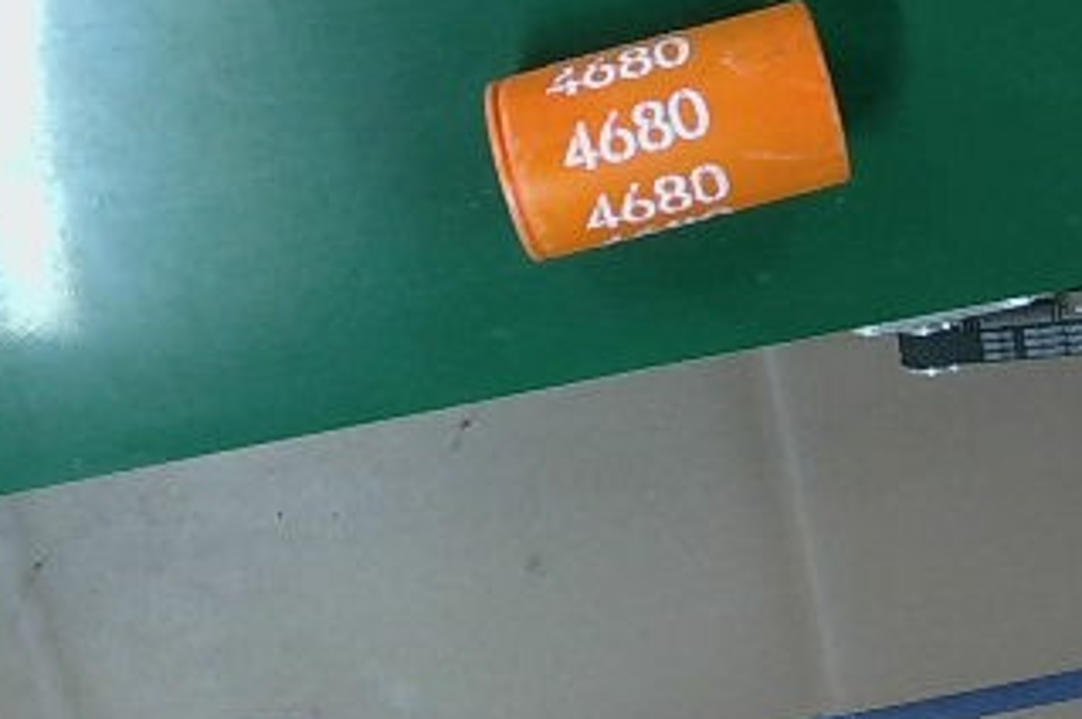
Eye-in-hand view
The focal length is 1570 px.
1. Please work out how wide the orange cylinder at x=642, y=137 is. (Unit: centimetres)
4.3
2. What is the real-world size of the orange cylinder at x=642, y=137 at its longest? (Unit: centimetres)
8.0
